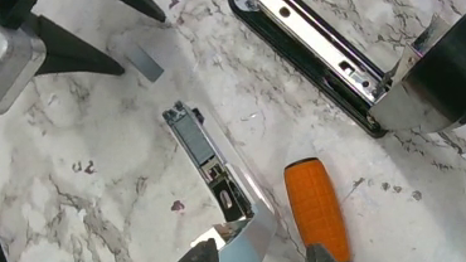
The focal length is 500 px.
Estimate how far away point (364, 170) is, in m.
0.30
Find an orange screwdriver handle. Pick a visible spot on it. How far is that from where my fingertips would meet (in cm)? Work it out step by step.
Where the fingertips would meet: pixel (259, 256), depth ≈ 14.9 cm
Orange screwdriver handle: pixel (312, 197), depth ≈ 28.1 cm
Ahead = object depth - fingertip depth = 28.1 - 14.9 = 13.2 cm
Right of the fingertips ≈ 2.5 cm
Down from the fingertips ≈ -1.6 cm
Distance = √(ahead² + right² + down²) = √(13.2² + 2.5² + (-1.6)²) = 13.5 cm
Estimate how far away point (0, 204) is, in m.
0.38
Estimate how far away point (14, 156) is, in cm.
38.3
